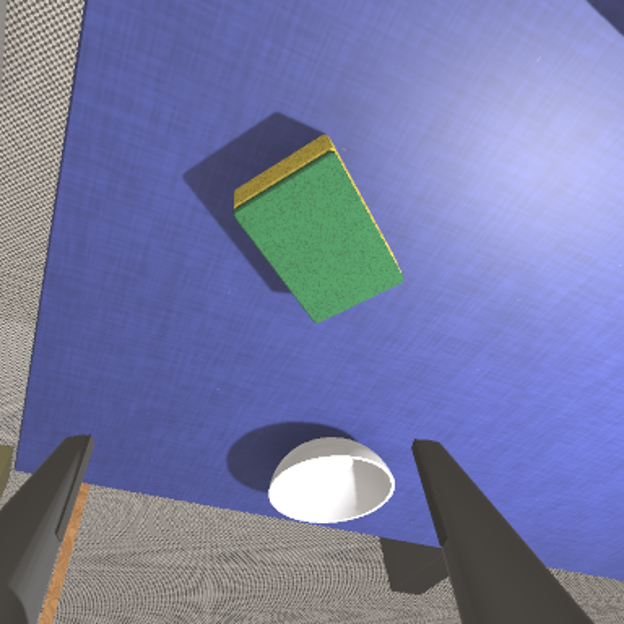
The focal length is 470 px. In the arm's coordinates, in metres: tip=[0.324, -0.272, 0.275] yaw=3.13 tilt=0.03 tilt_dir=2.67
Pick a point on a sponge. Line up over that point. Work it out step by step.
Sponge: pixel (317, 231)
Going straight down, the gripper lands at: (248, 162)
Gap right in the picture ≈ 0.040 m
Gap up in the picture ≈ -0.030 m
Picture right, in the arm's axes = (cos(yaw), sin(yaw)) = (cos(3.13), sin(3.13)) = (-1.000, 0.012)
Picture up, in the arm's axes = (-sin(yaw), cos(yaw)) = (-0.012, -1.000)
Move = gap right · picture right + gap up · picture up = 0.040 · (-1.000, 0.012) + (-0.030) · (-0.012, -1.000) = (-0.040, 0.030) m
Target = tip + move = (0.324, -0.272) + (-0.040, 0.030) = (0.284, -0.242) m
Distance to move = √((-0.040)² + 0.030²) = 0.050 m
Lined up before moving (within 0.02 m)? 0.050 ≥ 0.02, so no
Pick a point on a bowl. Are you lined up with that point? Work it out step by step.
Bowl: pixel (330, 481)
Going straight down, the gripper lands at: (248, 162)
Gap right in the picture ≈ 0.085 m
Gap up in the picture ≈ -0.337 m
Picture right, in the arm's axes = (cos(yaw), sin(yaw)) = (cos(3.13), sin(3.13)) = (-1.000, 0.012)
Picture up, in the arm's axes = (-sin(yaw), cos(yaw)) = (-0.012, -1.000)
Move = gap right · picture right + gap up · picture up = 0.085 · (-1.000, 0.012) + (-0.337) · (-0.012, -1.000) = (-0.081, 0.338) m
Target = tip + move = (0.324, -0.272) + (-0.081, 0.338) = (0.243, 0.066) m
Distance to move = √((-0.081)² + 0.338²) = 0.348 m
Lined up (within 0.02 m)? 0.348 ≥ 0.02, so no
